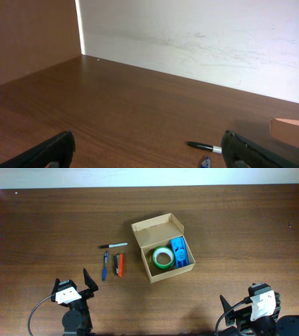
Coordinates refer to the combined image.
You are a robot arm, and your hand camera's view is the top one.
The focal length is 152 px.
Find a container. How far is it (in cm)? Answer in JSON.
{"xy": [285, 130], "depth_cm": 29.0}
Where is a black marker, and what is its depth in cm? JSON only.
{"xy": [204, 147], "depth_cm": 31.0}
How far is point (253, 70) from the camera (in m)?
0.532
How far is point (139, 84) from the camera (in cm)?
53.5
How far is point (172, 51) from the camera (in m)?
0.599
